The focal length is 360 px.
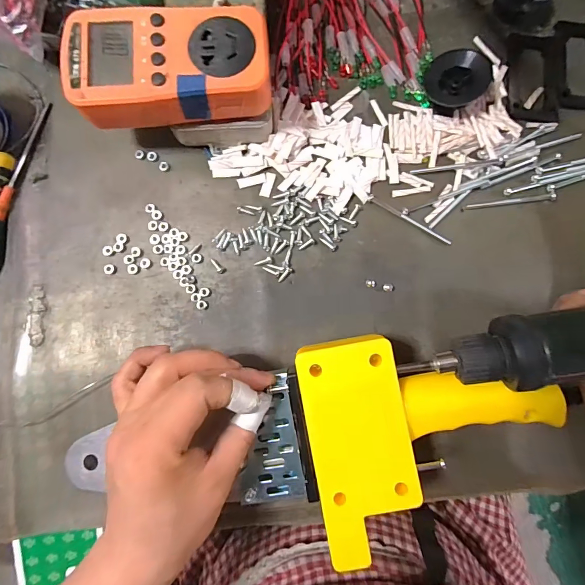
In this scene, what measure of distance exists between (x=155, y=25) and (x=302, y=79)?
114 millimetres

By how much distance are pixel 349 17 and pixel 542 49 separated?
0.168m

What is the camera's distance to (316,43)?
292 millimetres

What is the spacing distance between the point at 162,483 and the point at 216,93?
0.728 ft

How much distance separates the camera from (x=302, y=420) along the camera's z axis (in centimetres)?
22.1

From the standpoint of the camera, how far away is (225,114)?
0.244 meters

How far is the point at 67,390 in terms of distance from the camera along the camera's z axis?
26.5cm

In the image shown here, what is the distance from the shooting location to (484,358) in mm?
201

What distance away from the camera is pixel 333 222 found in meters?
0.278

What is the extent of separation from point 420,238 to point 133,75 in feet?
0.739

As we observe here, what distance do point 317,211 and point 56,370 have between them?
0.223 m

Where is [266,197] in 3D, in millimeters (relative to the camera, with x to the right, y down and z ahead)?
(-20, -74, 281)

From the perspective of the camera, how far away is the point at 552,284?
0.274 m

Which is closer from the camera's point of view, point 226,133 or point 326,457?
point 326,457

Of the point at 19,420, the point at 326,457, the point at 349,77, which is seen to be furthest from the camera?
the point at 349,77

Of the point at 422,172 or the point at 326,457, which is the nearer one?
the point at 326,457

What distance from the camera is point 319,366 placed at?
0.221m

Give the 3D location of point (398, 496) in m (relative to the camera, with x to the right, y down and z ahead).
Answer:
(0.062, 0.119, 0.214)

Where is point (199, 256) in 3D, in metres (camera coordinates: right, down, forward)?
(-0.070, -0.028, 0.277)

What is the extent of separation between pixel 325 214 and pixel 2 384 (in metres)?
0.262

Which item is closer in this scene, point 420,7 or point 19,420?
point 19,420

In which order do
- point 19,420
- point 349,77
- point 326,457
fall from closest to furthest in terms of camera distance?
point 326,457 < point 19,420 < point 349,77

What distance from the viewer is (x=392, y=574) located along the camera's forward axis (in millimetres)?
285
